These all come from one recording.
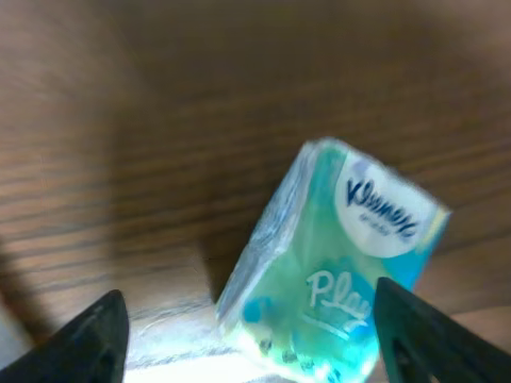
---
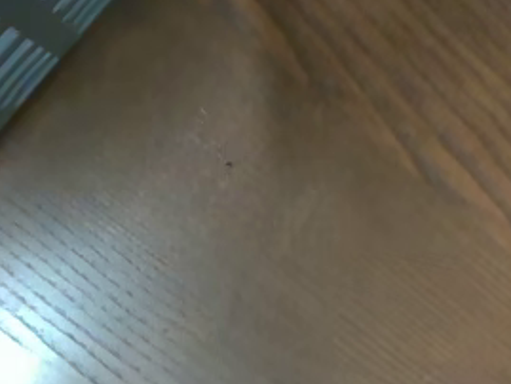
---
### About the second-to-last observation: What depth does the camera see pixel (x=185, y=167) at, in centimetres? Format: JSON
{"estimate_cm": 13.0}

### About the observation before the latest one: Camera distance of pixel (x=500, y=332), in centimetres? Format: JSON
{"estimate_cm": 14.9}

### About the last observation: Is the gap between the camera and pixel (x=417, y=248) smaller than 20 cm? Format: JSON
{"estimate": false}

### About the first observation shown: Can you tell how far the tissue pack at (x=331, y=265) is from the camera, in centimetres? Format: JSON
{"estimate_cm": 10.4}

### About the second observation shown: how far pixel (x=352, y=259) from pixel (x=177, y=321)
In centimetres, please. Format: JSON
{"estimate_cm": 9.3}

